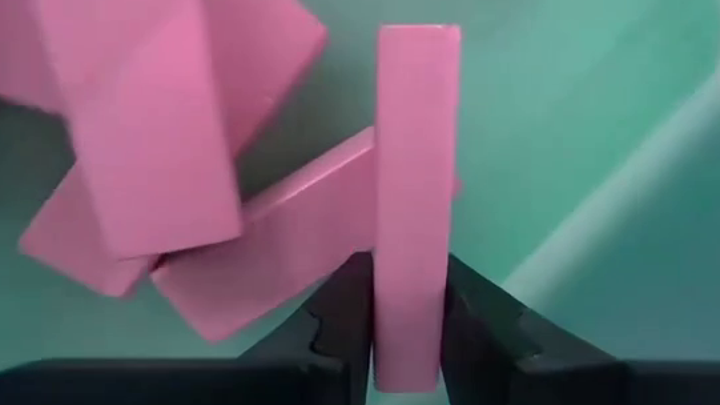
Operator: Set the gripper width for the pink block: how wide is it?
Robot: 0.013 m
Operator: How much length does the pink block have?
(1) 0.069 m (2) 0.044 m
Robot: 1
Operator: What depth does the camera see the pink block at?
(1) 0.121 m (2) 0.191 m (3) 0.077 m
Robot: 3
